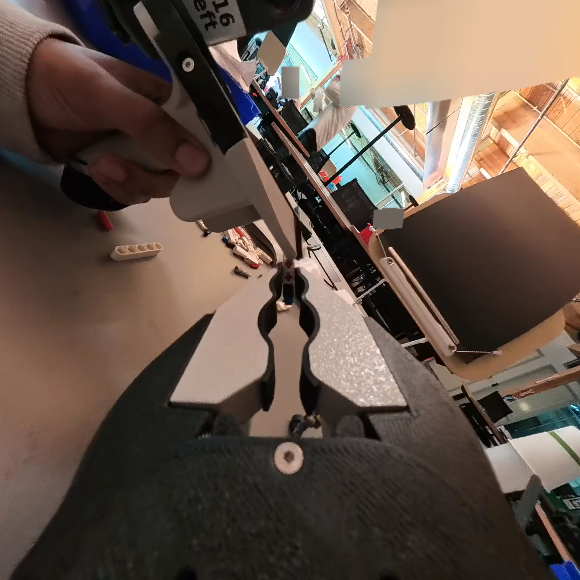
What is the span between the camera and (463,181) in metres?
4.85

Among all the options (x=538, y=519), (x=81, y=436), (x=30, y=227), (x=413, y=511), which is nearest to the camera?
(x=413, y=511)

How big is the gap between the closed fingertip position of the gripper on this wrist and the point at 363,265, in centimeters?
193.0

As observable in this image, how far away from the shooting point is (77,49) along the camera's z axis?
0.402 feet

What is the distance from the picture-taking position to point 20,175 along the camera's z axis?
0.15 metres

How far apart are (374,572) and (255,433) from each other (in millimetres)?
159

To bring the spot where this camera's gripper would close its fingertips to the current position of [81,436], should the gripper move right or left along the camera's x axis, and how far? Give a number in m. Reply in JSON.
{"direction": "left", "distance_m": 0.091}

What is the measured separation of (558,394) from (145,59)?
773.1 centimetres

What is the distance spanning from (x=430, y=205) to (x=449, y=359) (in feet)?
1.01

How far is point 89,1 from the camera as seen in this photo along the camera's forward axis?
28.2 cm

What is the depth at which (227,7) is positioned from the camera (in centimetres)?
14.8

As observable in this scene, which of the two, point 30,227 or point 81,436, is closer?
point 81,436

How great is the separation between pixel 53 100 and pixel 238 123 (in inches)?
3.65

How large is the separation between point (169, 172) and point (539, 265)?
2.126 ft

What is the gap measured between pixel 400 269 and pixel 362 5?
7360mm

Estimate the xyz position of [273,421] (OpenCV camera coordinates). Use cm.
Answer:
(-1.4, 10.7, 19.8)

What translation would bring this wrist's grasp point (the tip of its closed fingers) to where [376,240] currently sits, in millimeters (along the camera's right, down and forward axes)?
(178, -87, 350)

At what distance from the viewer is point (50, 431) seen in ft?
0.33

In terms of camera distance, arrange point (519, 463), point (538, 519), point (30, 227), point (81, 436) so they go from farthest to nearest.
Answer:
point (538, 519) → point (519, 463) → point (30, 227) → point (81, 436)

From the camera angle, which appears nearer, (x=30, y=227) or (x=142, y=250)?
(x=30, y=227)

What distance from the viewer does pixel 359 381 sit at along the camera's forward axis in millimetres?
70

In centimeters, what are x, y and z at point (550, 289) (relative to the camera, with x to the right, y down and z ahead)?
(48.8, 0.0, 45.6)

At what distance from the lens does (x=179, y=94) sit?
0.12 m

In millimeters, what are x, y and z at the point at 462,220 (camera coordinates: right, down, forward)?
(351, -141, 496)

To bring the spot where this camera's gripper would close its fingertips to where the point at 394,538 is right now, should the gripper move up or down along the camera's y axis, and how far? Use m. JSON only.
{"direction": "down", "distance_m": 0.055}

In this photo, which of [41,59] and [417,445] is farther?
[41,59]

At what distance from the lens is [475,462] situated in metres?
0.05
